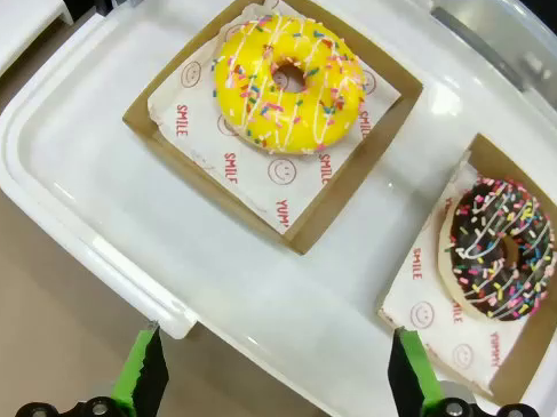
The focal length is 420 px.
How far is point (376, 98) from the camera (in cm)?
26.4
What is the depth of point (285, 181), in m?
0.255
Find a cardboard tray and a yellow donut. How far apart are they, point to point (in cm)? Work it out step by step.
Cardboard tray: at (307, 230), depth ≈ 24.2 cm
Yellow donut: at (281, 121), depth ≈ 23.1 cm
Gap in the image plane ≈ 6.4 cm
Depth gap = 24.2 - 23.1 = 1.1 cm
Total distance = √(gap in the image plane² + depth gap²) = √(6.4² + 1.1²) = 6.5 cm
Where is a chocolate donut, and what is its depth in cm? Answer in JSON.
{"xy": [498, 256], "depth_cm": 22.5}
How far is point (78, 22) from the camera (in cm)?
25.9
